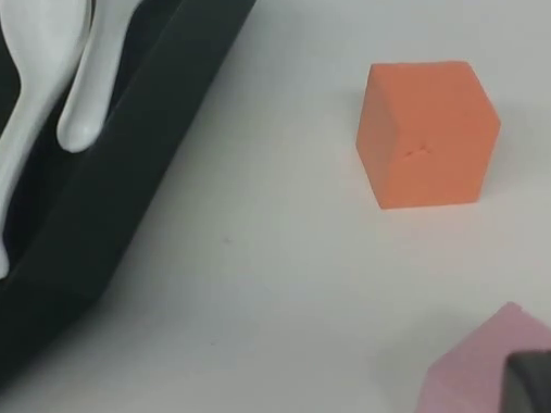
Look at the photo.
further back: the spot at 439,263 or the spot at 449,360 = the spot at 439,263
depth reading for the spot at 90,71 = 33.5 centimetres
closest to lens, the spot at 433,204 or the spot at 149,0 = the spot at 433,204
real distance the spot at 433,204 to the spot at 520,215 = 2.8 centimetres
